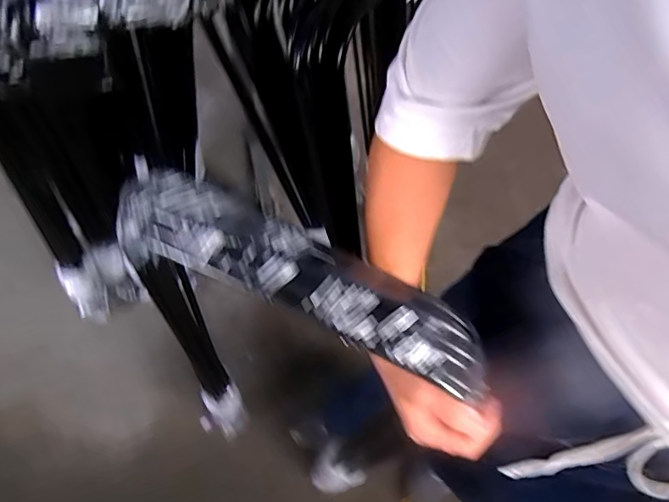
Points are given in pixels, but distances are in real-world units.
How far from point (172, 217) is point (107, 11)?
0.336 m

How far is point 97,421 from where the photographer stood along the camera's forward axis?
1086 mm

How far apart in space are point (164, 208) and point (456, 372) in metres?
0.262

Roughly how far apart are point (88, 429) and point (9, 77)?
79.5 cm

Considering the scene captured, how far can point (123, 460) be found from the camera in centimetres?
104.0

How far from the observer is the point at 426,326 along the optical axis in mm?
364

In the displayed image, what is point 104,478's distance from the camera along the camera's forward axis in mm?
993

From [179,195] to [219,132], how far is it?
3.672 ft

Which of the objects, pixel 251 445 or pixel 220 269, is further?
pixel 251 445

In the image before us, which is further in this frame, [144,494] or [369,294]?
[144,494]

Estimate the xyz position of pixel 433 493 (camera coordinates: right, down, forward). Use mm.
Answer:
(218, 534, 1059)

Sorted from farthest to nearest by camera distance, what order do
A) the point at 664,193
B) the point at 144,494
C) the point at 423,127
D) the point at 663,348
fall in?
1. the point at 144,494
2. the point at 423,127
3. the point at 663,348
4. the point at 664,193

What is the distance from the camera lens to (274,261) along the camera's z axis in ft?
1.209

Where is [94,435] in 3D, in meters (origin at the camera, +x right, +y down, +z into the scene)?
(-0.531, 0.408, 1.066)

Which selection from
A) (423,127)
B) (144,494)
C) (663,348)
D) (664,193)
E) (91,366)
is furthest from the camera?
(91,366)

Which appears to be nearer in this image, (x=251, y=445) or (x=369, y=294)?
(x=369, y=294)

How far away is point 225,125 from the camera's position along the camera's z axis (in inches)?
56.98

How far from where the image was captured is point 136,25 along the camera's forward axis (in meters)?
0.575

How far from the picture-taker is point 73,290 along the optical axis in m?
1.074

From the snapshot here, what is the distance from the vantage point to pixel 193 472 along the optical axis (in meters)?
1.008

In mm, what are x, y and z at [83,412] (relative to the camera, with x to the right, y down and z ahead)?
(-568, 366, 1091)

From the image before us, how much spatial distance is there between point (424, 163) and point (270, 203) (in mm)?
1037

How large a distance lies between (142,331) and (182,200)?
913mm
